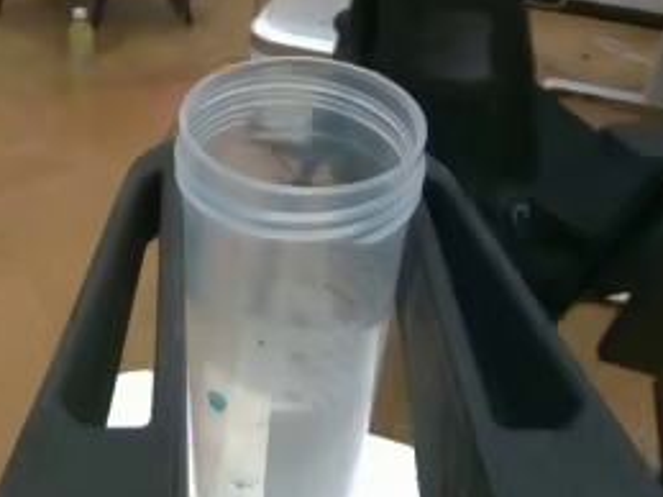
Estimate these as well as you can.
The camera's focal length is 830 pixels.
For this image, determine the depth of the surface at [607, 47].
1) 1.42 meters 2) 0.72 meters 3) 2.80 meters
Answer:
3
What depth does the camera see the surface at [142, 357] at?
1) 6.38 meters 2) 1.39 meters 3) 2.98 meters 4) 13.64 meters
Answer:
2
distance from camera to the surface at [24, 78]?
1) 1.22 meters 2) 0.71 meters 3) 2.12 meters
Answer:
3
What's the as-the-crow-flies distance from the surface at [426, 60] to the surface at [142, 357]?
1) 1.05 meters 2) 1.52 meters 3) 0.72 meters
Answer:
3
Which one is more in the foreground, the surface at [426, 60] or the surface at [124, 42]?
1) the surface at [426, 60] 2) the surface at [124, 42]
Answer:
1
